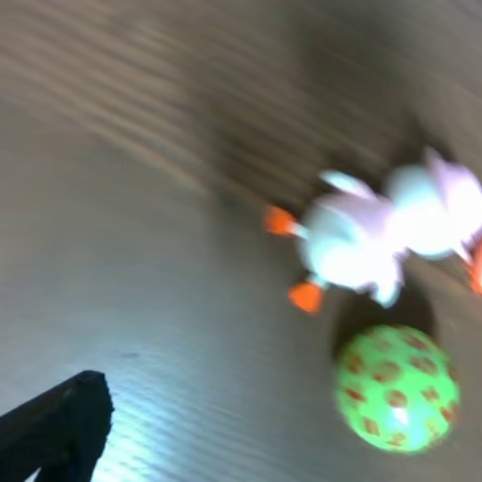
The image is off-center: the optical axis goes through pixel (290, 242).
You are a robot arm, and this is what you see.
Tell me where the ball is, measured from the fingertips: x, y, z in inches, camera axes x forward, y left, z up.
(4.6, -2.1, -1.5)
Please report the offset of the duck from the fingertips as a signed x, y, z triple in inches along the camera axes x forward, y left, z up.
(5.6, -2.0, 1.6)
